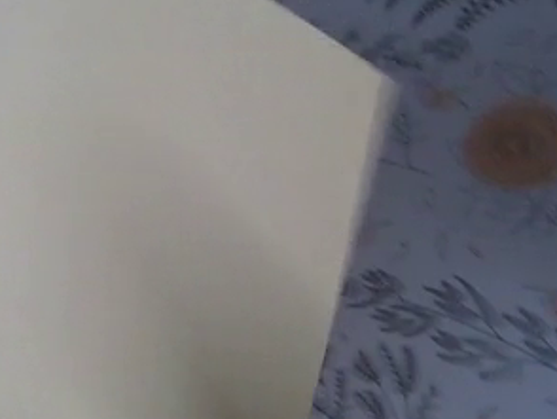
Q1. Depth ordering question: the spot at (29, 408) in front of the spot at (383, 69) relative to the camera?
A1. yes

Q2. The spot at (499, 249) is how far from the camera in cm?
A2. 33.4

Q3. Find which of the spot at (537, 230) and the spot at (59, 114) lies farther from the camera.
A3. spot at (537, 230)

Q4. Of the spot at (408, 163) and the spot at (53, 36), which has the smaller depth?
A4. spot at (53, 36)

